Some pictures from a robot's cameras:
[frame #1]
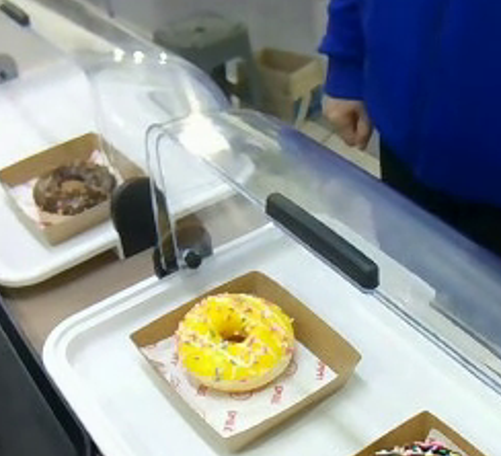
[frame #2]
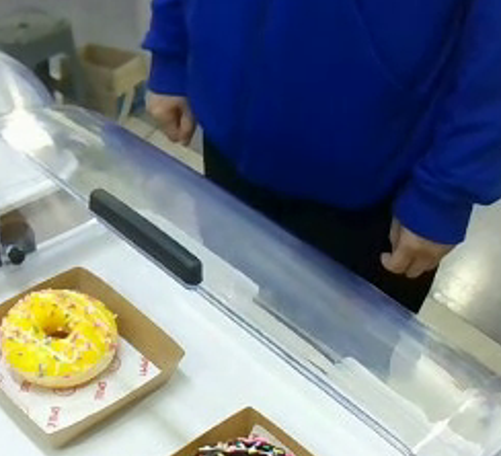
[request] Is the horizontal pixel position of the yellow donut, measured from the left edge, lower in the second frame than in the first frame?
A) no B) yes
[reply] B
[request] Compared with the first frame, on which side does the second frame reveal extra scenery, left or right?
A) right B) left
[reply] A
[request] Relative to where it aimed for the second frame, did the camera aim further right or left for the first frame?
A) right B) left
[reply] B
